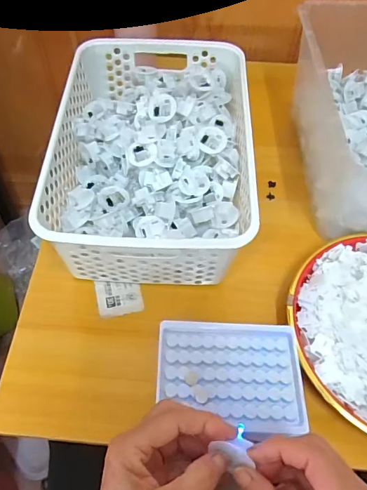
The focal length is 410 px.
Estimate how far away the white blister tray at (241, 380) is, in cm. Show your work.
Edge pixels: (156, 381), (302, 380)
True size ≈ 13.6 cm
Size in pixels = √((302 − 156)² + (381 − 380)²) = 146 px
Distance from the camera = focal length × true size / size in pixels = 410 × 13.6 / 146 = 38.2 cm
